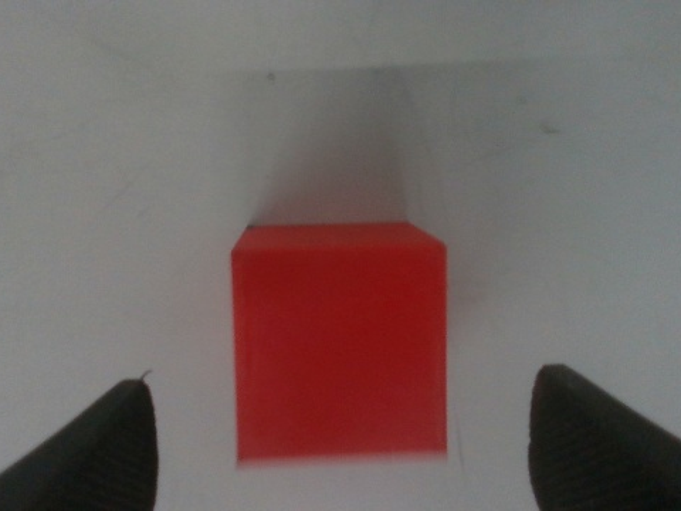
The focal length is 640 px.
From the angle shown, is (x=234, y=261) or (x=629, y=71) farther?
(x=629, y=71)

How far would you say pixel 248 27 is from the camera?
0.569 ft

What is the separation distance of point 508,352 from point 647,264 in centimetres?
4.7

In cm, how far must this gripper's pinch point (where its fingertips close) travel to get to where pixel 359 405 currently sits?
2.2

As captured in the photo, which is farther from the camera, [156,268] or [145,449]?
[156,268]

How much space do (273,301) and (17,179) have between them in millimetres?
90

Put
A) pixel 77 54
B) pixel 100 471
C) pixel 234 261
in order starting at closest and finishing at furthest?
pixel 100 471 → pixel 234 261 → pixel 77 54

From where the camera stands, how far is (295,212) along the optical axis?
18.1 cm

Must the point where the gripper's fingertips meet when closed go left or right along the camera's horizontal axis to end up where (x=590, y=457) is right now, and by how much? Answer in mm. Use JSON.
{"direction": "right", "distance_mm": 35}

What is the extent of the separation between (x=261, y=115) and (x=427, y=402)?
8.9cm

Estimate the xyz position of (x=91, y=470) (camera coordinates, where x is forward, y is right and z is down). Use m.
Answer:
(0.088, -0.034, 0.030)

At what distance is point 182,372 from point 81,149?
69mm

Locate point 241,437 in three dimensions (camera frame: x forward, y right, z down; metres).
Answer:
(0.141, -0.022, 0.040)

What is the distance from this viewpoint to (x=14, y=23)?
0.558 ft

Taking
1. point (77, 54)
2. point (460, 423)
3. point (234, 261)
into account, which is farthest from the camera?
point (460, 423)

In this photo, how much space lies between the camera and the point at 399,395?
0.461ft

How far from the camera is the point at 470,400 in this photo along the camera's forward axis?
0.19 meters

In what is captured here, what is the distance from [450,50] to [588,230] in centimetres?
6.5

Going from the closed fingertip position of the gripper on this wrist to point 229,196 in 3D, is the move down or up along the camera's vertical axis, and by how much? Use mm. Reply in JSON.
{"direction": "up", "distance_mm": 46}

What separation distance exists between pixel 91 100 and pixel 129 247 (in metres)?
0.04

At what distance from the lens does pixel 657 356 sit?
19.3 cm

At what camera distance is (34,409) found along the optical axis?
187 millimetres

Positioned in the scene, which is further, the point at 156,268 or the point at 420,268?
the point at 156,268

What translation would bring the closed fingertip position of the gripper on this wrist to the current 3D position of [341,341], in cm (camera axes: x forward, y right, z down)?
(1.9, -0.2, -1.1)

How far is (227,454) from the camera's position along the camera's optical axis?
0.631 ft

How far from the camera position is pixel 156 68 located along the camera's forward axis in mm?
174

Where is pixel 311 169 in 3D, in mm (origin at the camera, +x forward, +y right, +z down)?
(180, -8, -24)
